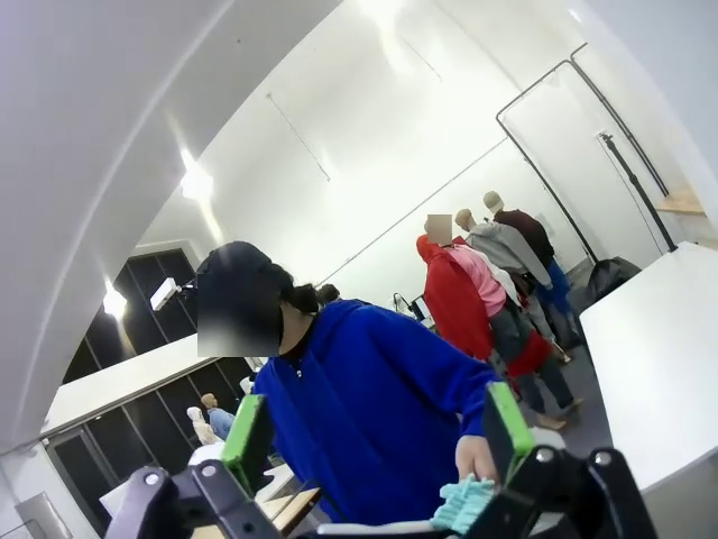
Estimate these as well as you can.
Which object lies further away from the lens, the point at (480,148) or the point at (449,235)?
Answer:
The point at (480,148)
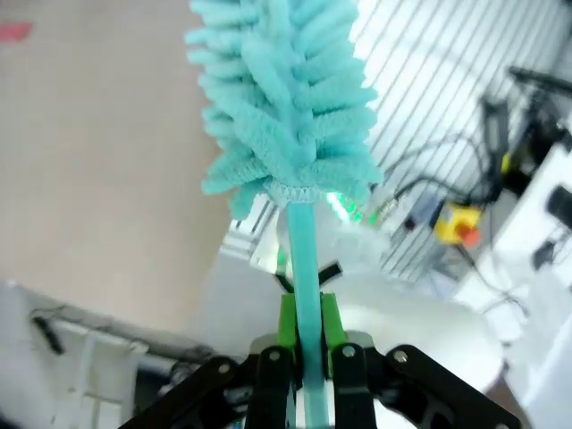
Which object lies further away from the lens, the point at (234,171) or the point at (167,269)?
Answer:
The point at (167,269)
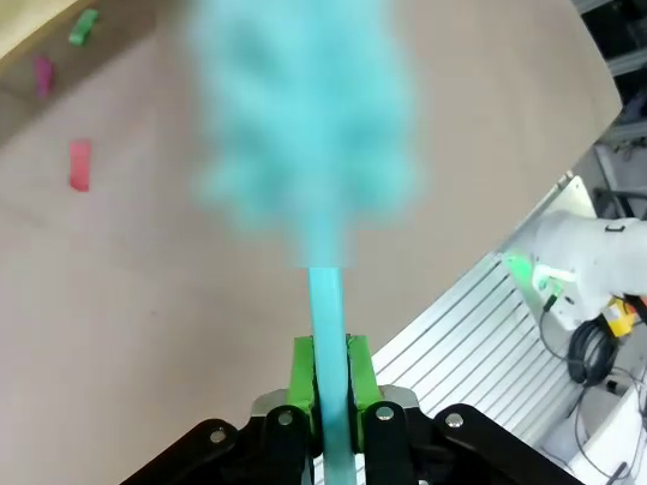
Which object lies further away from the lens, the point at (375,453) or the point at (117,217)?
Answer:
The point at (117,217)
